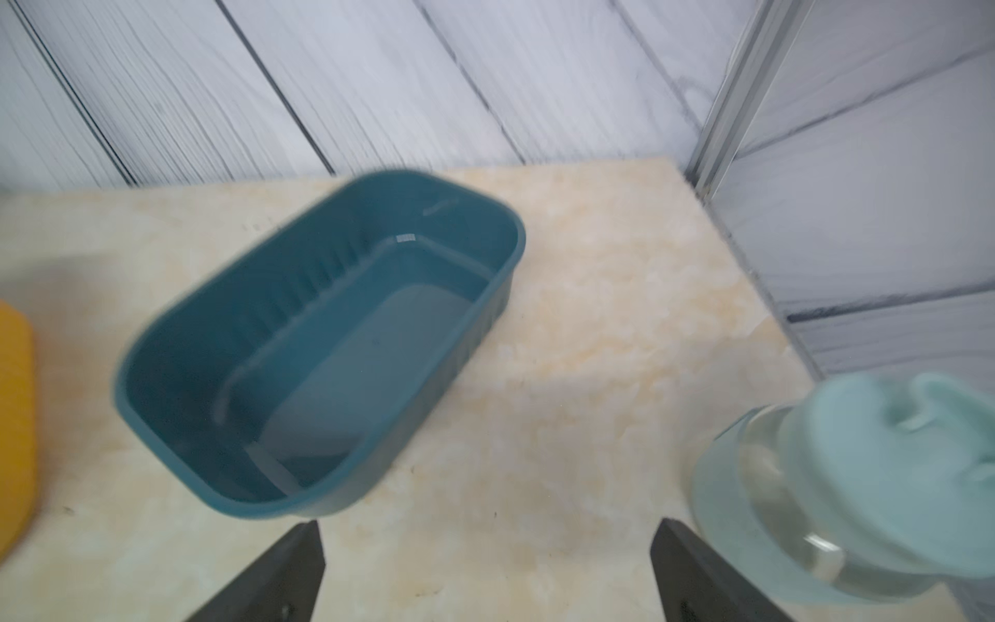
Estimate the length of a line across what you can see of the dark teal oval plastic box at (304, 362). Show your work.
Actual span ~ 23.4 cm
Opposite edges: (184, 482), (475, 192)
Span in pixels = sqrt((475 - 184)**2 + (482 - 192)**2) = 411 px
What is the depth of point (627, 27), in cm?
32.9
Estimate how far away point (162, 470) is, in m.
0.21
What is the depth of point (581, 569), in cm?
18.4
